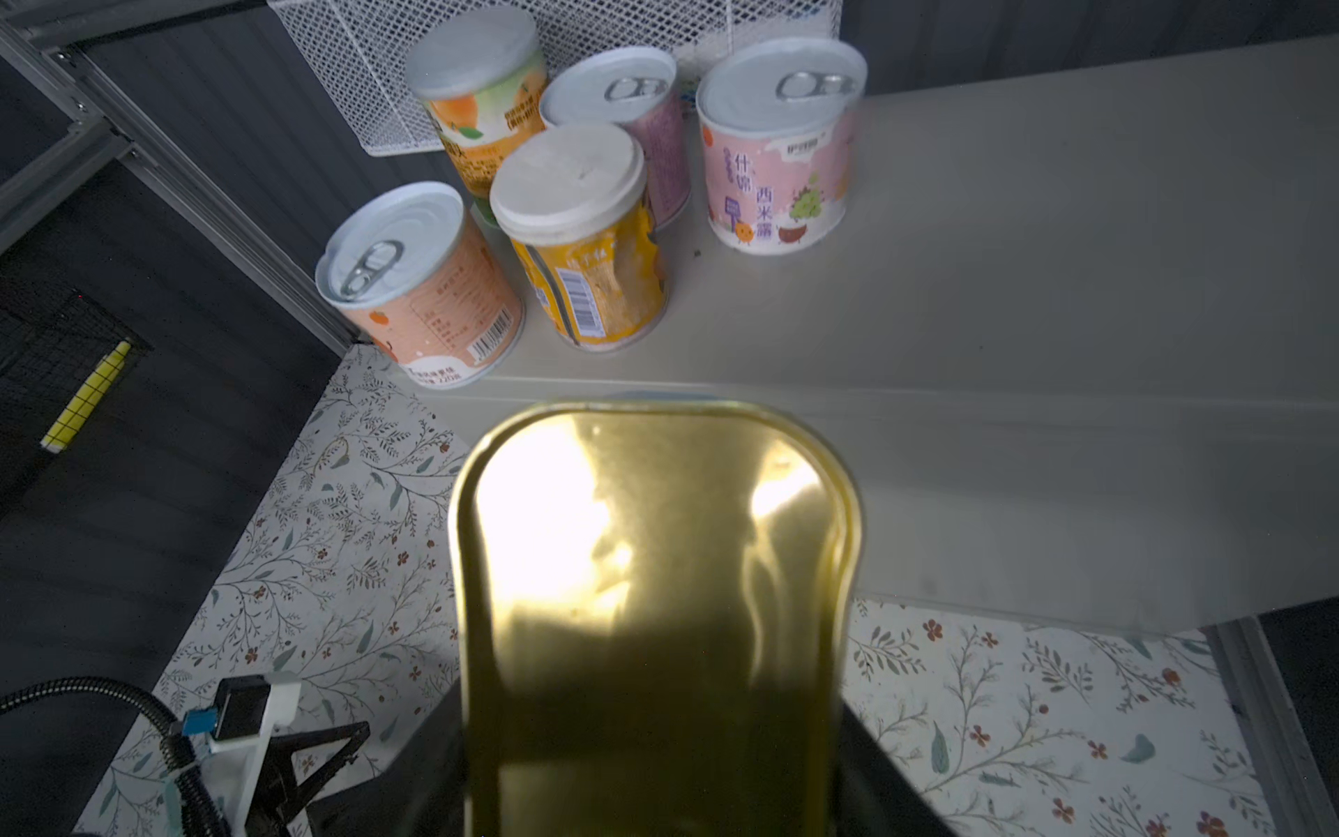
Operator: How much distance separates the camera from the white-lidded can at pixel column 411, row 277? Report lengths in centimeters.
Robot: In this image, the depth of the white-lidded can at pixel column 411, row 277 is roughly 20.2 cm.
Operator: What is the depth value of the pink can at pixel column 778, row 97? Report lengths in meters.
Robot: The range from the camera to the pink can at pixel column 778, row 97 is 0.210 m.
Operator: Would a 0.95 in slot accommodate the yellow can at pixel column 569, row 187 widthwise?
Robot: No.
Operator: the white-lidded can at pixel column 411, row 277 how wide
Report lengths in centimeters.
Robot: The white-lidded can at pixel column 411, row 277 is roughly 6.6 cm across.
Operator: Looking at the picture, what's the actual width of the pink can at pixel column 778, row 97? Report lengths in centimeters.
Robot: To fit around the pink can at pixel column 778, row 97, the fingers should spread 6.9 cm.
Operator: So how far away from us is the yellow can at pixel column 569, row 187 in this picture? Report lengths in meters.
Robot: The yellow can at pixel column 569, row 187 sits 0.185 m from the camera.
